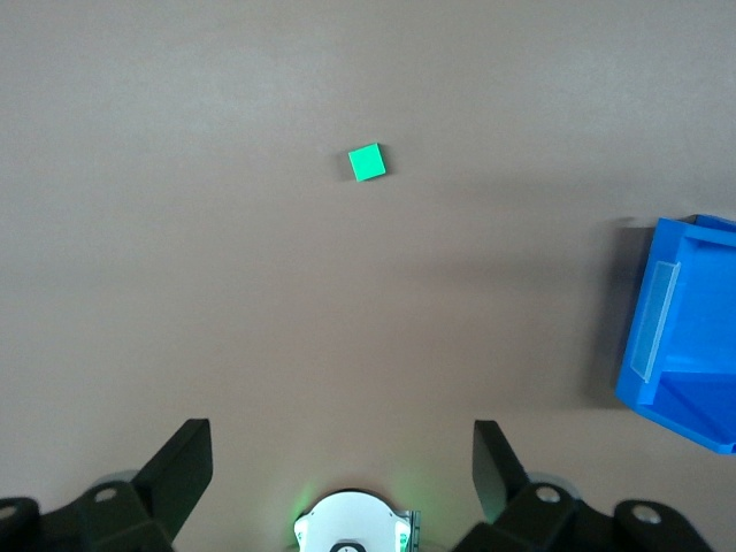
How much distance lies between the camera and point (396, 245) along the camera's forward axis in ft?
1.887

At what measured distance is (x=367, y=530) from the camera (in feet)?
2.228

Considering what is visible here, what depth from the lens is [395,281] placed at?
0.590 meters

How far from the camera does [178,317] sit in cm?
61.6

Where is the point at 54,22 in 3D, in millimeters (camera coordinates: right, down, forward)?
(-360, -294, 504)

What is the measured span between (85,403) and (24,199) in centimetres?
30.4

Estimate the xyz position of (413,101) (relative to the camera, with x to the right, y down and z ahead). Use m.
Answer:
(0.050, -0.210, 0.521)

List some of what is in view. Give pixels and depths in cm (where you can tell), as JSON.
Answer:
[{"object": "empty blue bin", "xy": [679, 345]}, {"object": "green cube", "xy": [368, 162], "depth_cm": 51.2}]

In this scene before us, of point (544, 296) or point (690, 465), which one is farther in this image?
point (690, 465)

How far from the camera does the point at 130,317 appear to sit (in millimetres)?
619

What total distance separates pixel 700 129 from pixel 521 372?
0.370 m

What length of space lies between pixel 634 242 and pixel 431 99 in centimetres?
31.4

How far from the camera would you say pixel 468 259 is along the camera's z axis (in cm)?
57.8

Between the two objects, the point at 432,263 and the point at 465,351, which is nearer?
the point at 432,263

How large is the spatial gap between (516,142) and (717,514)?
66.8cm

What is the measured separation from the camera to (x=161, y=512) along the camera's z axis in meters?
0.116

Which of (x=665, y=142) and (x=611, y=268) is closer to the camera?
(x=665, y=142)

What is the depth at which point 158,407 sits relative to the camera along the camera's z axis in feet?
2.173
